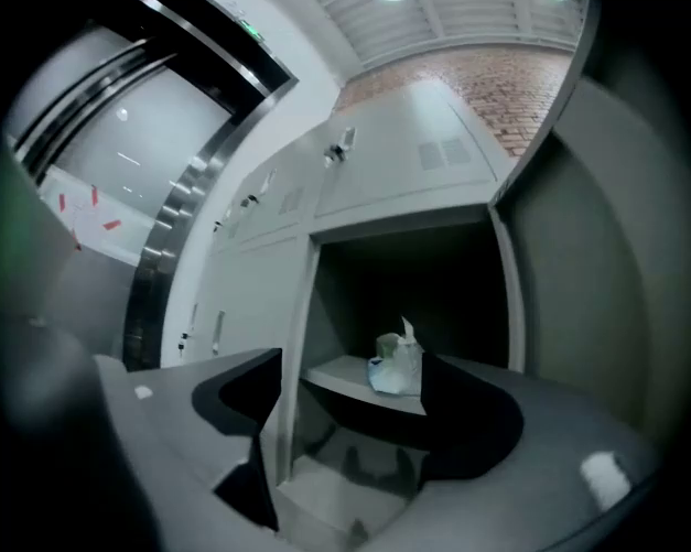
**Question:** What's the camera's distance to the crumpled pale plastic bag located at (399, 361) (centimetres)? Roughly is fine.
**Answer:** 20

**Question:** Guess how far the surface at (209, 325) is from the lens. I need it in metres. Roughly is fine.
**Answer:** 0.37

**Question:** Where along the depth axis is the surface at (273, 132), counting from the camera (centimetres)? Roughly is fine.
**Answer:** 90

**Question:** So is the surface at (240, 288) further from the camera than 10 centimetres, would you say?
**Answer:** Yes

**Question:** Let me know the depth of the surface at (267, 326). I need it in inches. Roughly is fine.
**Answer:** 9

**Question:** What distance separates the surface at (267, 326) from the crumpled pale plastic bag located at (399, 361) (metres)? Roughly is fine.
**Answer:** 0.20

